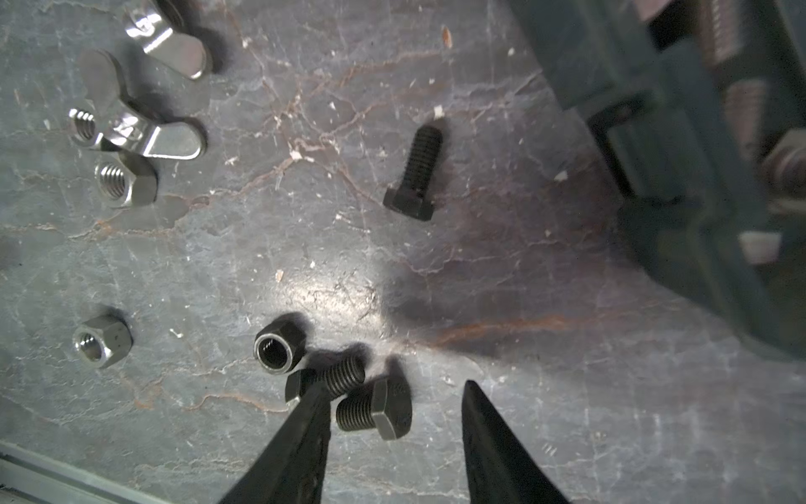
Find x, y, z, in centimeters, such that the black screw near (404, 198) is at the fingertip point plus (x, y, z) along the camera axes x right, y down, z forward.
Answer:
[0.4, -6.5, 0.8]
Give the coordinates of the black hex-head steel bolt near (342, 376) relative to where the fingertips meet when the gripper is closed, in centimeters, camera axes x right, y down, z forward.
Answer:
[-2.3, 0.6, 3.2]
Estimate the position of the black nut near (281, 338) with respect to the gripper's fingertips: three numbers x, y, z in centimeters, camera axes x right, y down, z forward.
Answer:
[-5.2, -0.9, 3.6]
